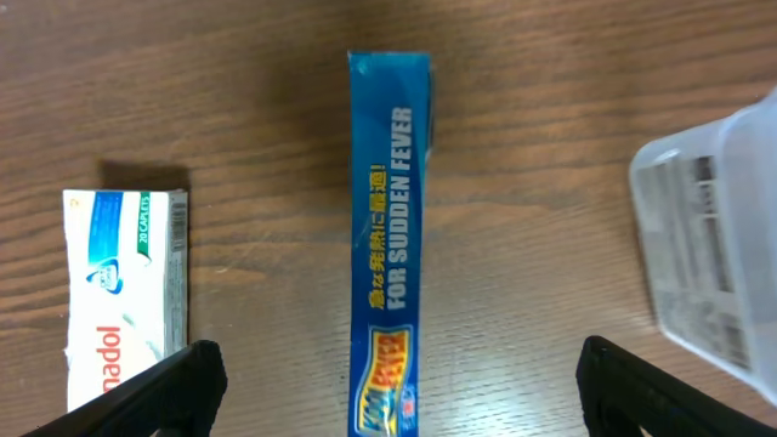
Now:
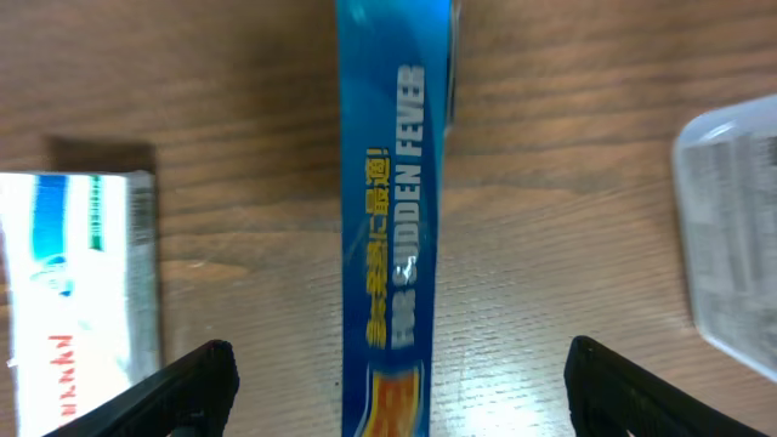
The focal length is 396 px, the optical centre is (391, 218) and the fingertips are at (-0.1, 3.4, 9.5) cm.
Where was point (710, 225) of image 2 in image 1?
[659, 233]
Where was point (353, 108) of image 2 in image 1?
[360, 134]
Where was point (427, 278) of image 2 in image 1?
[415, 259]
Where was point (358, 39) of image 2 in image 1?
[364, 87]
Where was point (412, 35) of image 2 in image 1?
[402, 86]
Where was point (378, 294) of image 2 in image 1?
[378, 270]
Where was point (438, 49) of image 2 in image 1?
[421, 96]
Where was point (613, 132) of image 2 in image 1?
[579, 157]
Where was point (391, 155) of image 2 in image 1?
[387, 169]
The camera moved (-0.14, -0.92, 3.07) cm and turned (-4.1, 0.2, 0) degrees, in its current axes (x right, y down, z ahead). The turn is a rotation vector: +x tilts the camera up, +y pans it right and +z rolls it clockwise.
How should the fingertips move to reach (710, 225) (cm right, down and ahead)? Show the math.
Match in image 1: (659, 233)
Lens distortion: small
Corrected for the turn = (659, 233) rotated by (4.1, -0.2, 0) degrees = (657, 205)
Shift in x = 657 - 710 = -53 px
Pixels from centre = 657 - 391 = 266 px
Depth = (focal length * move right - pixels from centre * move ahead) / shift = (396 * (-0.14) - 266 * 3.07) / (-53) = (-55.44 - 816.62) / (-53) = -872.06 / (-53) = 16.5 cm
Right of the camera: about 13.5 cm
Down from the camera: about 0.3 cm
From the fingertips = (right, down, depth) - fingertips = (13.5, 0.3, 16.5) - (-0.1, 3.4, 9.5) = (13.6, -3.1, 7.0) cm
Between the fingers? no
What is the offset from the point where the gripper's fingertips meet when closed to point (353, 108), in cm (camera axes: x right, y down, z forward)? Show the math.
Match in image 1: (360, 134)
Lens distortion: small
Corrected for the turn = (360, 134) rotated by (4.1, -0.2, 0) degrees = (358, 104)
Shift in x = 358 - 353 = 5 px, too small to triangulate
Depth by eye: about 8.0 cm
Right of the camera = (x - centre x) * depth / focal length = (353 - 391) * 8.0 / 396 = -0.8 cm
Down from the camera = (y - centre y) * depth / focal length = (108 - 218) * 8.0 / 396 = -2.2 cm
From the fingertips = (right, down, depth) - fingertips = (-0.8, -2.2, 8.0) - (-0.1, 3.4, 9.5) = (-0.7, -5.6, -1.5) cm
Between the fingers? no
